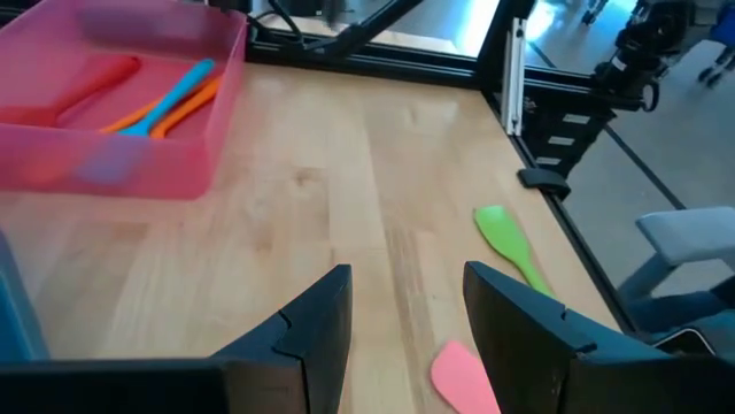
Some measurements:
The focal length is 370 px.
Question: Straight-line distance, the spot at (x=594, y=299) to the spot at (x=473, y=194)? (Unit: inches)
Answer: Estimated: 5.6 inches.

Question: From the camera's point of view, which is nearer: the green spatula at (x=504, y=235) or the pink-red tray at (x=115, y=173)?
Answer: The pink-red tray, I think.

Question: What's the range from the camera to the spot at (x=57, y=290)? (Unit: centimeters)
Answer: Estimated at 23.7 centimeters.

